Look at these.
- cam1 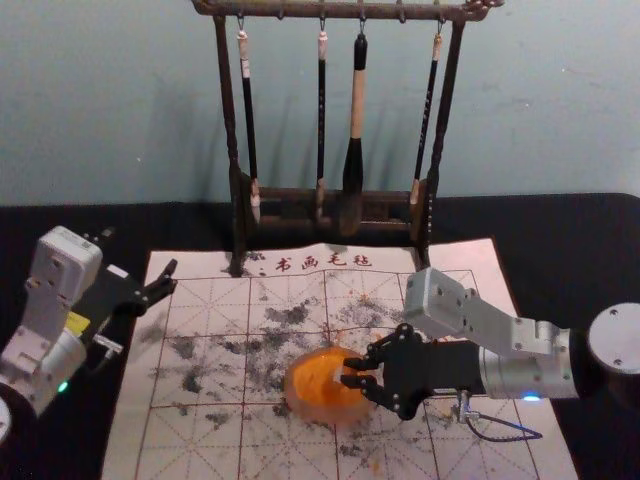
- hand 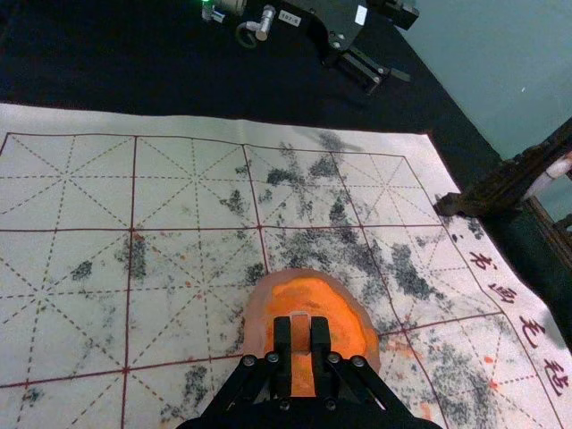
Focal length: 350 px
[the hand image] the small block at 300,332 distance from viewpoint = 15.3 cm
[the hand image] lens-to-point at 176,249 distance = 26.0 cm
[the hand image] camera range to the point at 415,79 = 55.0 cm
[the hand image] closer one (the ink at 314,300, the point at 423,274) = The ink at 314,300
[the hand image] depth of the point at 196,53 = 42.4 cm
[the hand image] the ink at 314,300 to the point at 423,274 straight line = 11.8 cm
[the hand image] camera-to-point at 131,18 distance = 43.3 cm
